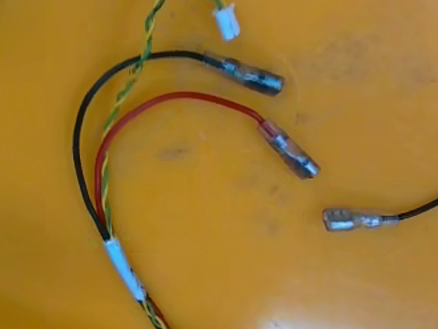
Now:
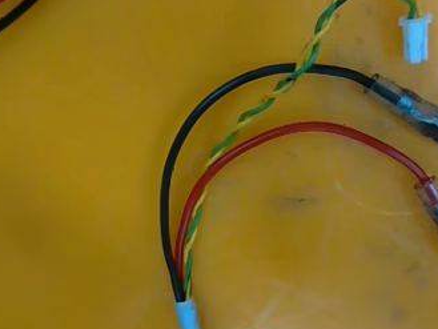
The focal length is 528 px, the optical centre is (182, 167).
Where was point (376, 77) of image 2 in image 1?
[205, 53]
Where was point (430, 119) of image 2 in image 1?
[248, 77]
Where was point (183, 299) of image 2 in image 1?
[108, 238]
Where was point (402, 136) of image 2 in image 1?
[238, 92]
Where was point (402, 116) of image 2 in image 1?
[231, 78]
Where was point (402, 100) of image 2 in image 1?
[227, 66]
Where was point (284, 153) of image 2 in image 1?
[157, 119]
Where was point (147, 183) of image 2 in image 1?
[65, 156]
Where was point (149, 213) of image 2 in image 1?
[72, 179]
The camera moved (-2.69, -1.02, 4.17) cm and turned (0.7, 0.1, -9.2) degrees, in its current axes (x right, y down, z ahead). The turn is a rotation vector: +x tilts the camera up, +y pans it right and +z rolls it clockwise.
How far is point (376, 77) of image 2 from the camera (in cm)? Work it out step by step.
In image 1: (205, 53)
Lens distortion: small
With the camera's turn undone = (205, 53) rotated by (-0.7, -0.1, 9.2) degrees = (221, 65)
Shift in x = 221 − 376 = -155 px
Pixels from centre = 221 − 182 = 39 px
Depth = (focal length × move right − pixels from centre × move ahead) / shift = (528 × (-2.69) − 39 × 4.17) / (-155) = (-1420.32 − 162.63) / (-155) = -1582.95 / (-155) = 10.2 cm
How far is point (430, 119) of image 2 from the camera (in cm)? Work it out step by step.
In image 1: (248, 77)
Lens distortion: small
With the camera's turn undone = (248, 77) rotated by (-0.7, -0.1, 9.2) degrees = (260, 95)
Shift in x = 260 − 430 = -170 px
Pixels from centre = 260 − 182 = 78 px
Depth = (focal length × move right − pixels from centre × move ahead) / shift = (528 × (-2.69) − 78 × 4.17) / (-170) = (-1420.32 − 325.26) / (-170) = -1745.58 / (-170) = 10.3 cm
